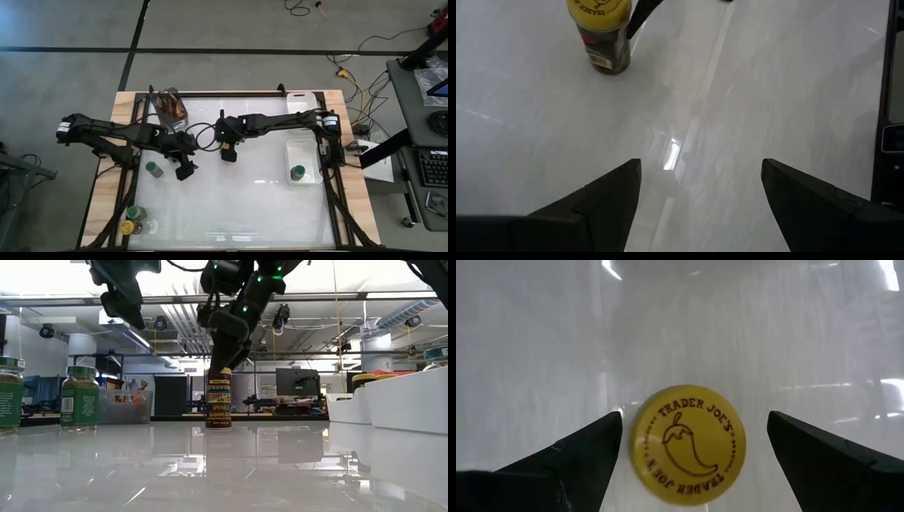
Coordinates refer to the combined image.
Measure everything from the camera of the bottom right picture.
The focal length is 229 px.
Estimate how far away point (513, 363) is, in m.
0.194
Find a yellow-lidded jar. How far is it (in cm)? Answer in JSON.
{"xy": [688, 443], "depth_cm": 8.6}
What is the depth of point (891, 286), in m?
0.227
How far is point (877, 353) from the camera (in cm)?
21.8
